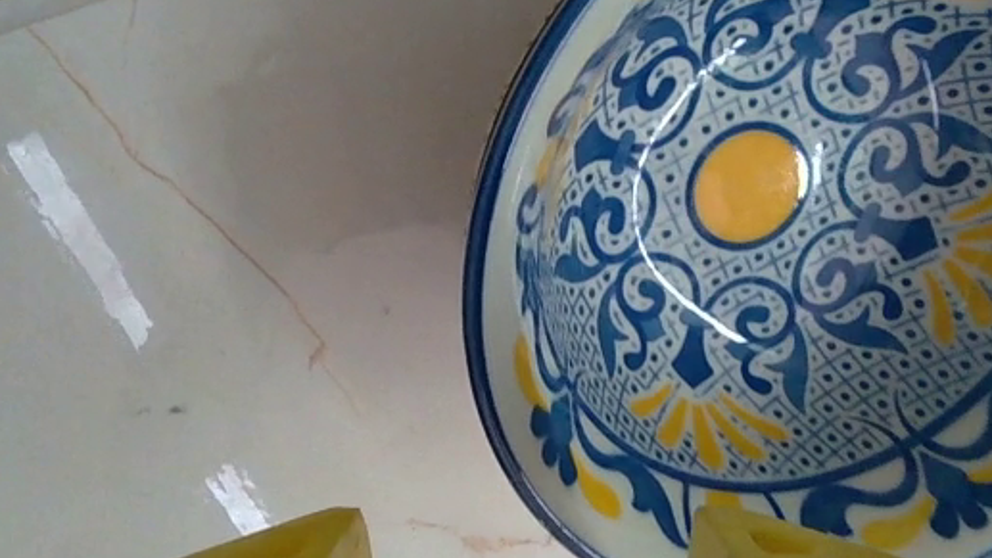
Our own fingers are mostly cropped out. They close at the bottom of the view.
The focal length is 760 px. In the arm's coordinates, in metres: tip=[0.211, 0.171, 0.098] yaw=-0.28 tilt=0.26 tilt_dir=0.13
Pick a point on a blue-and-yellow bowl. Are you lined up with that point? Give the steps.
Blue-and-yellow bowl: pixel (804, 190)
Where the gripper would land: (511, 494)
Error right in the picture ≈ 0.068 m
Error up in the picture ≈ 0.027 m
Picture right, in the arm's axes = (cos(yaw), sin(yaw)) = (cos(-0.28), sin(-0.28)) = (0.961, -0.276)
Picture up, in the arm's axes = (-sin(yaw), cos(yaw)) = (0.276, 0.961)
Move = error right · picture right + error up · picture up = 0.068 · (0.961, -0.276) + 0.027 · (0.276, 0.961) = (0.073, 0.007) m
New position = tip + move = (0.211, 0.171) + (0.073, 0.007) = (0.284, 0.178) m
Length of the move = √(0.073² + 0.007²) = 0.073 m
Lined up (within 0.02 m)? 0.073 ≥ 0.02, so no
